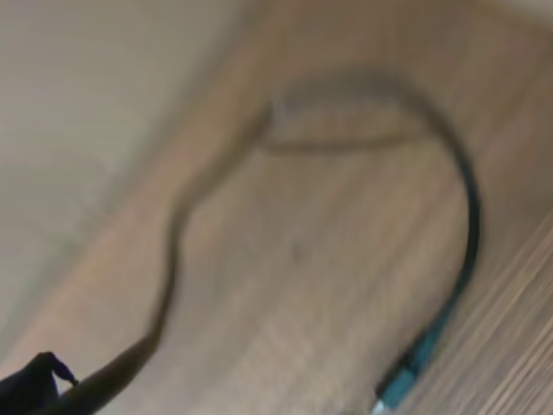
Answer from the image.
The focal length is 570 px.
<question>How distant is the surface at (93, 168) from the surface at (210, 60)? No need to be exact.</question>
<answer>approx. 10 cm</answer>
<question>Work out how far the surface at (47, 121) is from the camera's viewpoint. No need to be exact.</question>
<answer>approx. 32 cm</answer>
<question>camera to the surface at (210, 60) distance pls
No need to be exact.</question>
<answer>approx. 38 cm</answer>
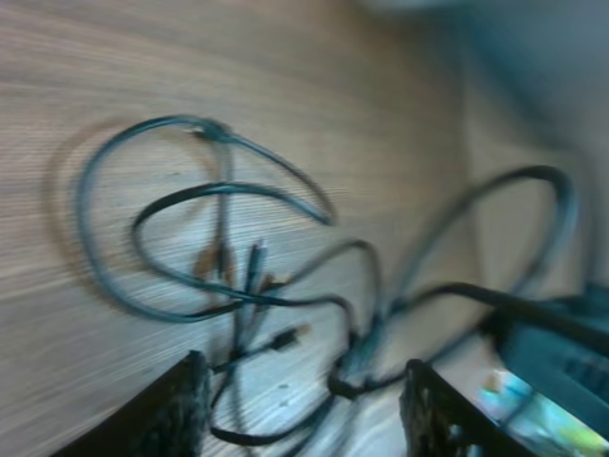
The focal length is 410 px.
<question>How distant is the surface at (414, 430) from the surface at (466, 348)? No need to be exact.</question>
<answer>approx. 76 cm</answer>
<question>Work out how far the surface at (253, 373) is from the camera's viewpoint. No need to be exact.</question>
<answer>approx. 34 cm</answer>
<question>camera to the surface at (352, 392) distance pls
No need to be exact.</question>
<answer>approx. 45 cm</answer>
